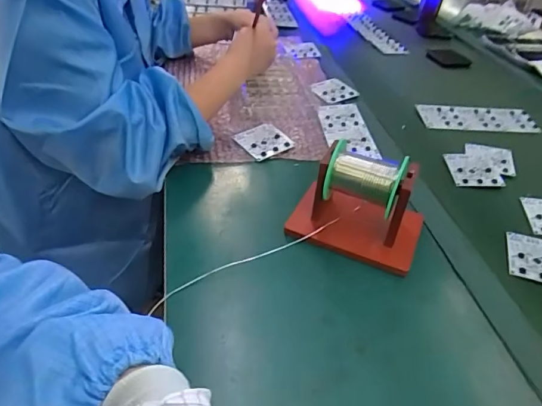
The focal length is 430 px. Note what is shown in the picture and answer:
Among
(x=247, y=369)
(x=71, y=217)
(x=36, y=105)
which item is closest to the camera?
(x=247, y=369)

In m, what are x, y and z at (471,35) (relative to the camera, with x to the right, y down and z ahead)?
(0.537, -0.448, 1.139)

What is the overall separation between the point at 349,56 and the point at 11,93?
797mm

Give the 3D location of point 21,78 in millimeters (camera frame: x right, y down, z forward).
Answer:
(-279, -140, 489)

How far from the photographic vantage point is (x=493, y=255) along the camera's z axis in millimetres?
492

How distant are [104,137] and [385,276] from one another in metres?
0.358

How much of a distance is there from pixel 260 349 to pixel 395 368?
117 mm

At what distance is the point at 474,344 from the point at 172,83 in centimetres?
44.2

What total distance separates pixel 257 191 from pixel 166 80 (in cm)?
18.1

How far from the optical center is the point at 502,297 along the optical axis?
442 millimetres

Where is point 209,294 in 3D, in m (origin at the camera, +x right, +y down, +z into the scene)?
(-0.058, 0.087, 0.410)

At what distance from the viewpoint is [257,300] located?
0.405 metres

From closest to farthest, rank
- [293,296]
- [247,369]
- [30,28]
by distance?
[247,369] → [293,296] → [30,28]

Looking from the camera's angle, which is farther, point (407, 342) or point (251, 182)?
point (251, 182)

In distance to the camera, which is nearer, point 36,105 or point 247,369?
point 247,369

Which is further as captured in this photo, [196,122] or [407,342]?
[196,122]

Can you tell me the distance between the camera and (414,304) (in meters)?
0.421

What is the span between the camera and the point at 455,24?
3.924 feet

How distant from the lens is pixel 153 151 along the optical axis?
540mm

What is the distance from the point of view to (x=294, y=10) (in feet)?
4.045

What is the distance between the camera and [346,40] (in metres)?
1.114

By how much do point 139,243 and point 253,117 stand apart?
0.947 feet

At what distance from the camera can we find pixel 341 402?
34.0 cm
